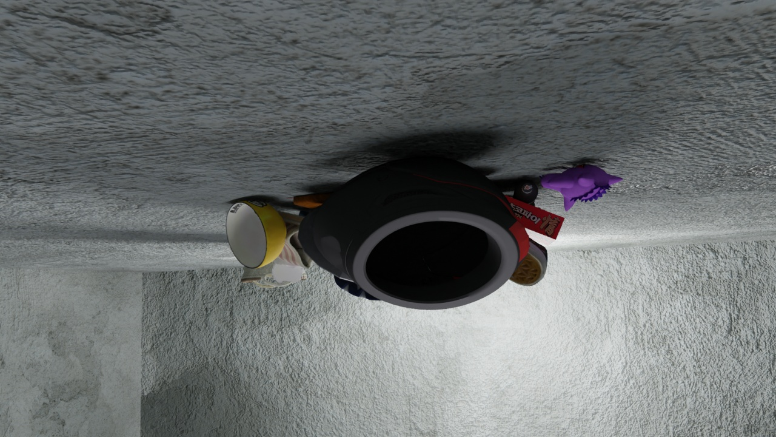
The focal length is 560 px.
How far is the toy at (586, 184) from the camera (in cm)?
77.1
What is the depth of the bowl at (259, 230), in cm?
96.0
